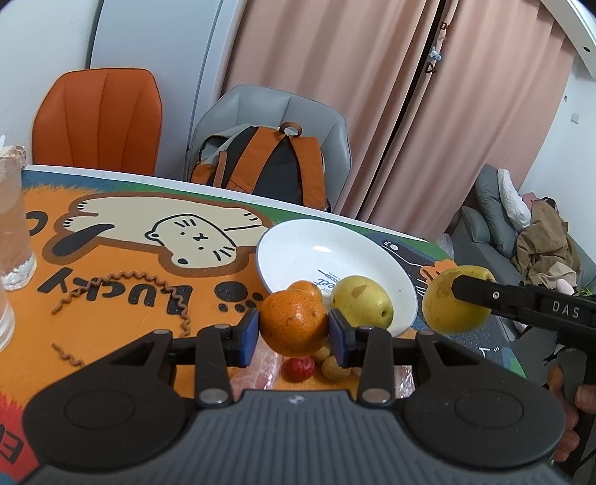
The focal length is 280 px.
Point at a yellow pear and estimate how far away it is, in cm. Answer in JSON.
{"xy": [363, 299], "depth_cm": 25.5}
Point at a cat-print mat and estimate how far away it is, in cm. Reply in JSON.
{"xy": [122, 261], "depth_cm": 27.8}
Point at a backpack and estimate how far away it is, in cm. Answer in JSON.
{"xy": [268, 159], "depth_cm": 70.1}
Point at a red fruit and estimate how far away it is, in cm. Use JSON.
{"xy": [298, 368], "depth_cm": 23.1}
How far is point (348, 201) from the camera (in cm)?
173.3
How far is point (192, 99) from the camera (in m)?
0.859
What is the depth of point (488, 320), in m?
0.403
